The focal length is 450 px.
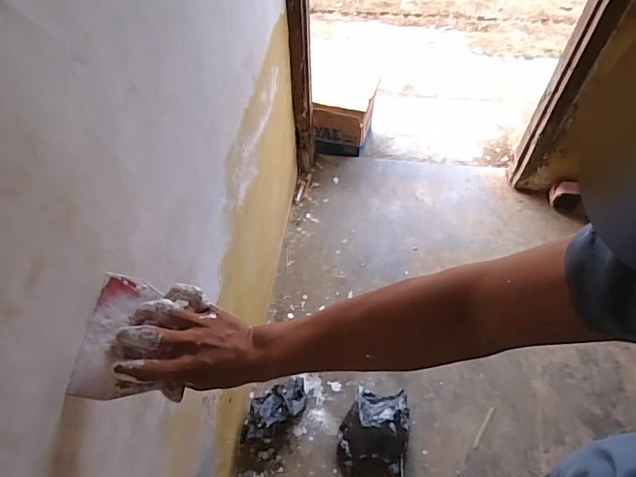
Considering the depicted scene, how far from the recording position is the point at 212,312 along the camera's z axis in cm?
47.2

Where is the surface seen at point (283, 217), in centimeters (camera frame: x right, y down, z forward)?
(-11.3, -6.9, 147.8)

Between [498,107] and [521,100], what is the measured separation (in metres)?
0.115

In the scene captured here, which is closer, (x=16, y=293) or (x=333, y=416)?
(x=16, y=293)

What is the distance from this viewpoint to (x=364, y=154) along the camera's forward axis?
1837 millimetres

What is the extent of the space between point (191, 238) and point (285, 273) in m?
0.790

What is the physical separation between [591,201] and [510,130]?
1.714 ft

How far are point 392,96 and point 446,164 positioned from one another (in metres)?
0.495

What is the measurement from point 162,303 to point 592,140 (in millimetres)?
1529

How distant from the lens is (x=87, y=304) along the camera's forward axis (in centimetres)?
44.7

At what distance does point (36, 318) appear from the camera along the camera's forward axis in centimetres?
37.2

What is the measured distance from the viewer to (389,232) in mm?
1599

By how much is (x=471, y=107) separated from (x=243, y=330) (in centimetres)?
192.6

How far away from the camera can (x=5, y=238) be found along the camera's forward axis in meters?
0.327

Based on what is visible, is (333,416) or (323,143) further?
(323,143)

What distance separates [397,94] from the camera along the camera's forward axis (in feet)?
6.918

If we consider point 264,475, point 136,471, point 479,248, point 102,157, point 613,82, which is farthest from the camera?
point 479,248

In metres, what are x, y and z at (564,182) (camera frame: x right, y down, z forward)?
(0.864, -0.195, 1.594)

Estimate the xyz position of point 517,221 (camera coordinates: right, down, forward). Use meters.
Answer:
(0.701, -0.061, 1.590)

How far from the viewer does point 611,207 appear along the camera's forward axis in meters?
1.583

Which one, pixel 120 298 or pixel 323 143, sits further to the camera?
pixel 323 143

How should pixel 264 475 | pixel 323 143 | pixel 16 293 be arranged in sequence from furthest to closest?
1. pixel 323 143
2. pixel 264 475
3. pixel 16 293

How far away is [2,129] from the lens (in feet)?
1.031
